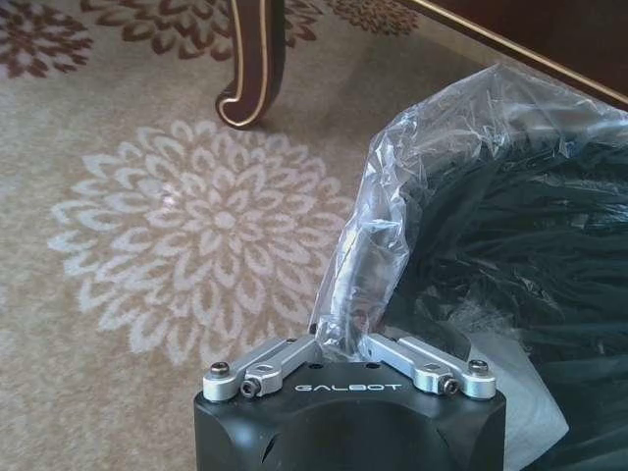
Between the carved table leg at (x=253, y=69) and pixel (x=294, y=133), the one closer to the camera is the carved table leg at (x=253, y=69).
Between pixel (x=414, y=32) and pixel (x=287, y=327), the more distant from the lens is pixel (x=414, y=32).
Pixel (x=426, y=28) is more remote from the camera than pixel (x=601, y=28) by 27.0 inches.
